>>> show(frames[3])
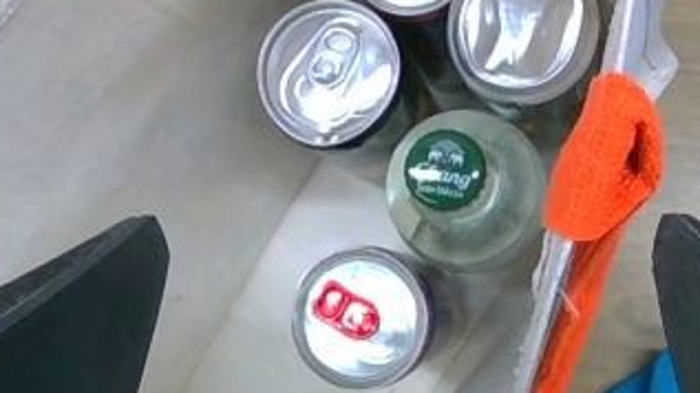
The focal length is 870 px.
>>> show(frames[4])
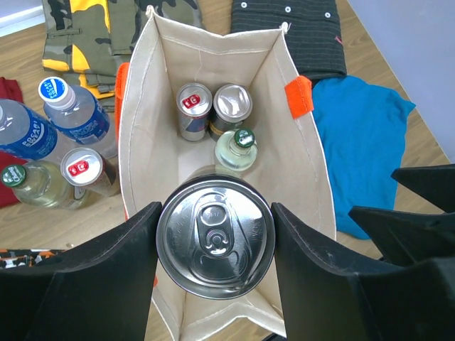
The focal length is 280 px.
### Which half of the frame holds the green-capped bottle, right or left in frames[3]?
right

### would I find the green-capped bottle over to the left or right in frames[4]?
left

